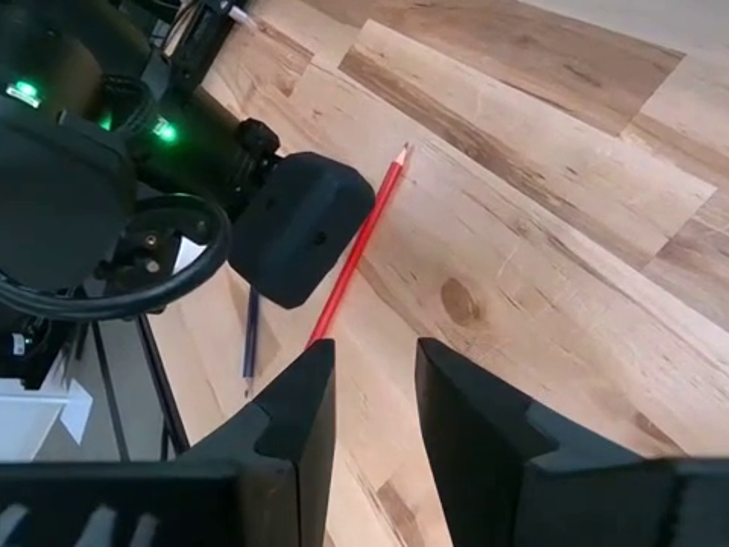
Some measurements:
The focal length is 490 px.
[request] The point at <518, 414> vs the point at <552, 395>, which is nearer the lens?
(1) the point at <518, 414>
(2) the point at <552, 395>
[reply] 1
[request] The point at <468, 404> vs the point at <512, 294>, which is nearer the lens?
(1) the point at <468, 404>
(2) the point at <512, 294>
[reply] 1
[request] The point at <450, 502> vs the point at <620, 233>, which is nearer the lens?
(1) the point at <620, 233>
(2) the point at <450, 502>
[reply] 2
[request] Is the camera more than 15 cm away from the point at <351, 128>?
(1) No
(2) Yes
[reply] 2
